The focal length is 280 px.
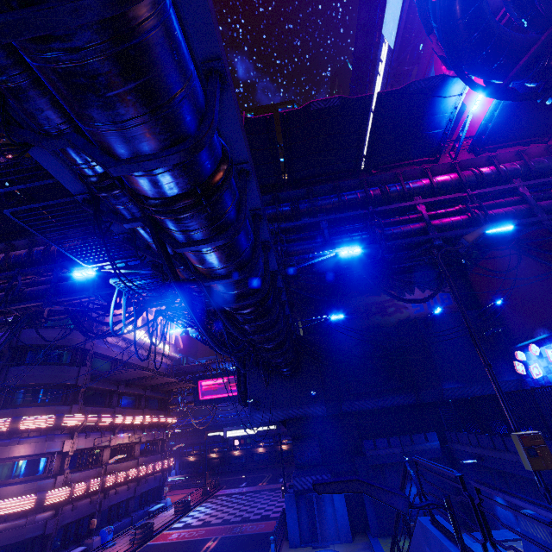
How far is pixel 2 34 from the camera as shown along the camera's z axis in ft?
7.78

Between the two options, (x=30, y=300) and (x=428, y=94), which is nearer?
(x=428, y=94)

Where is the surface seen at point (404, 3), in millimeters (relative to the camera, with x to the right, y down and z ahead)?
(11826, -25036, 25312)

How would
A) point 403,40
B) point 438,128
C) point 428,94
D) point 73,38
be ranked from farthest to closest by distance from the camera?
1. point 403,40
2. point 438,128
3. point 428,94
4. point 73,38

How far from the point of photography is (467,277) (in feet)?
86.4

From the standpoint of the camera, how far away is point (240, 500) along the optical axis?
3166cm

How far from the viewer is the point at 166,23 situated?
2988 millimetres

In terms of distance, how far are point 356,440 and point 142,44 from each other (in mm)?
25133

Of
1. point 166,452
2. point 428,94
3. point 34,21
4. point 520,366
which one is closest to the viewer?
point 34,21

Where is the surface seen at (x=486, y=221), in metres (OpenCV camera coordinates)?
(10.20, -2.66, 13.41)

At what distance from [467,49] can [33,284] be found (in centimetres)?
2340

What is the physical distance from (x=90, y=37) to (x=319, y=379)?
877 inches

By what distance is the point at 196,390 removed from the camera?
41906mm

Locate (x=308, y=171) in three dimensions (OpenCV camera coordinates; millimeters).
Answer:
(1779, -5764, 15180)

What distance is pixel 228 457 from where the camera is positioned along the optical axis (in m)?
57.9

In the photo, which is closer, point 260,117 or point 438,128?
point 260,117

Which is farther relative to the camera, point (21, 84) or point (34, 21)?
point (21, 84)

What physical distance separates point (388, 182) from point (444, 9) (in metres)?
8.86

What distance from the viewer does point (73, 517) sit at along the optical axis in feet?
68.2

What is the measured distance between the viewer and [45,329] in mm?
22797

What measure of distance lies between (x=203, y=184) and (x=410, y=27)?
35.5 meters

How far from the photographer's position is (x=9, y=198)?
14.4 metres

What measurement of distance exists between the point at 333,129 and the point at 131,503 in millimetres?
37247
